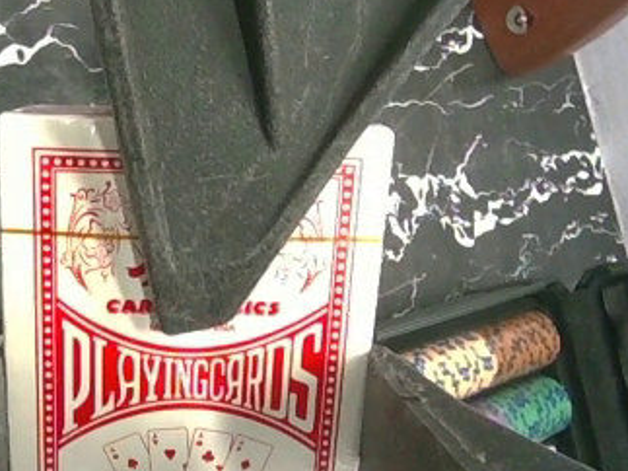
Q: distance between the spot at pixel (x=500, y=345) and the spot at pixel (x=362, y=102)?
[A] 40.7 cm [B] 27.0 cm
Answer: [A] 40.7 cm
please estimate depth for the spot at pixel (x=92, y=189)
[A] 12.1 cm [B] 7.8 cm [C] 18.8 cm
Answer: [A] 12.1 cm
How far back from the lens is the spot at pixel (x=362, y=102)?
[A] 5.8 cm [B] 11.5 cm
Answer: [B] 11.5 cm
i need the depth for the spot at pixel (x=352, y=470)
[A] 20.9 cm [B] 14.3 cm
Answer: [B] 14.3 cm
